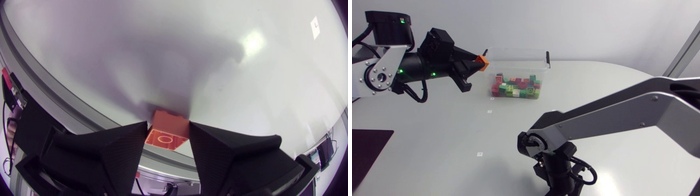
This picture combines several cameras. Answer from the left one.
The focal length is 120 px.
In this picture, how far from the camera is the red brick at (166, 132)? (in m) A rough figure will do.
about 0.11 m
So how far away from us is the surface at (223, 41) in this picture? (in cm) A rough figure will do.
about 6 cm
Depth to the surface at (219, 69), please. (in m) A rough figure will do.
about 0.08 m
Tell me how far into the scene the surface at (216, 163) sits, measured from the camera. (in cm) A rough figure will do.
about 6 cm
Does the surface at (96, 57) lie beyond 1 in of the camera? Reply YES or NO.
YES
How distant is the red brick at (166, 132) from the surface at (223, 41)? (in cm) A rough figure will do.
about 9 cm
